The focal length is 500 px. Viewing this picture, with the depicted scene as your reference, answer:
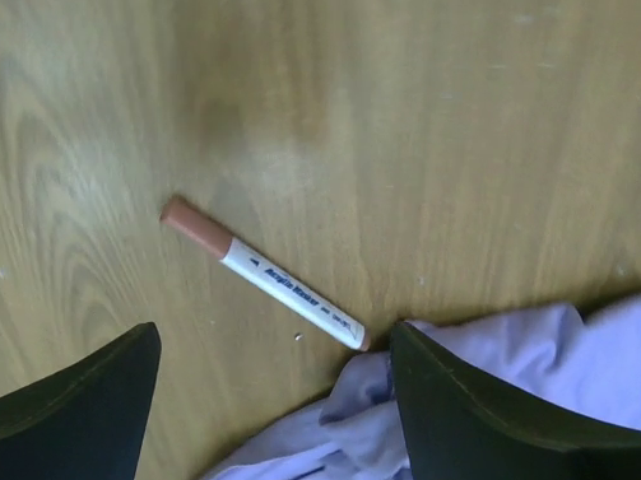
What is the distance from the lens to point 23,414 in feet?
0.26

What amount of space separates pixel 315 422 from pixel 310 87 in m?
0.18

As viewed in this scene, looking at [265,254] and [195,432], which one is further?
[195,432]

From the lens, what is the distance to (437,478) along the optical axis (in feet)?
0.34

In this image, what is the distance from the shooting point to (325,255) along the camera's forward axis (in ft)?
0.77

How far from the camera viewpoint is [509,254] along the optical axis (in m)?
0.26

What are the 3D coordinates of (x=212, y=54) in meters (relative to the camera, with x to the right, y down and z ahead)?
(-0.040, -0.068, 0.183)

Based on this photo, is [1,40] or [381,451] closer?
[1,40]

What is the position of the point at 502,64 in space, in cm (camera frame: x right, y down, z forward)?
(7.3, -7.0, 20.7)

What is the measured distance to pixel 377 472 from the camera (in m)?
0.23

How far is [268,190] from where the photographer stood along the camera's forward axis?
0.21 m

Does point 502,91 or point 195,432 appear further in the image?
point 195,432

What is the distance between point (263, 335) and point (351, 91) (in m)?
0.13

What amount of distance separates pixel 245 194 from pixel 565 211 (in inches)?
6.14

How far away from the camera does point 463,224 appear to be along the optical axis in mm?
243

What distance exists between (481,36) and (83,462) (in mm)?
195

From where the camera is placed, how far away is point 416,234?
0.24 metres
